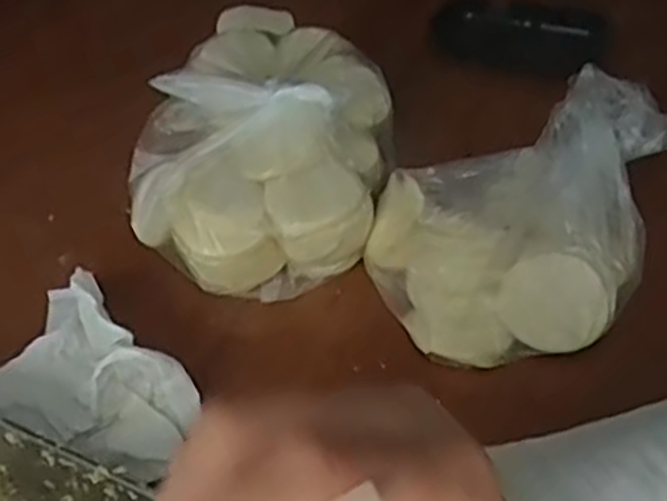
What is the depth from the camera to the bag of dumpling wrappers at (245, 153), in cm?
46.7
